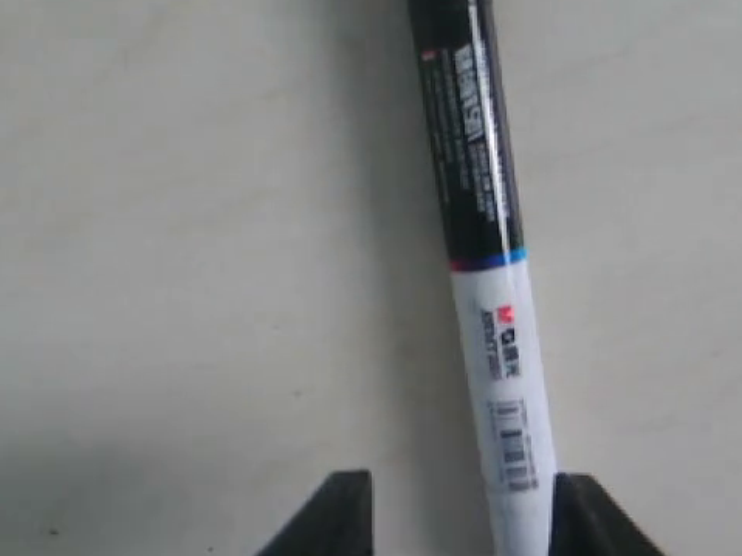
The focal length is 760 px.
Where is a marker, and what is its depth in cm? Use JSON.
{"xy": [501, 353], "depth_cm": 14.6}
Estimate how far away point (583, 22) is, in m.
0.14
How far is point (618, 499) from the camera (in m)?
0.17
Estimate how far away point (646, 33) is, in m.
0.14
